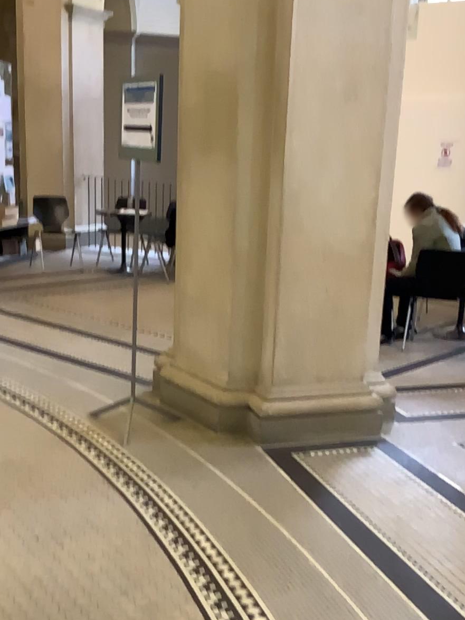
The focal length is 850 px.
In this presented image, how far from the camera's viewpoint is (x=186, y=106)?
4.66 metres

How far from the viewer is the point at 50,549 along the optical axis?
315cm

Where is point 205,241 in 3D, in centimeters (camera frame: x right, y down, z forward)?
(-15, -38, 468)

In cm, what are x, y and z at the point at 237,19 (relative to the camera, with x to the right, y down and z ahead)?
(2, -145, 432)

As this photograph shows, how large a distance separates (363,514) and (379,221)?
174 centimetres

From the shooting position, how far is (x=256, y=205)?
441cm

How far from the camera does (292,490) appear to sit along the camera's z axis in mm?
3846

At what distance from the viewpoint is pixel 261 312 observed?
4.49 m

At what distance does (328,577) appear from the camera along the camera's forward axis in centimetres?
303

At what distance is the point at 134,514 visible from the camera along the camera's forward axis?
3.51 m

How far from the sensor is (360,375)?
452cm

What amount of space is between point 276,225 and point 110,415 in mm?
1416

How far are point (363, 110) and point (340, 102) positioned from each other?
0.17 meters

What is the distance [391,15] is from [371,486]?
231cm

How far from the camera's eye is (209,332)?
15.4 feet

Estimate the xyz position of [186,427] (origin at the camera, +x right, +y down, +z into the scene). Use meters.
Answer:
(-0.26, 0.64, 4.62)
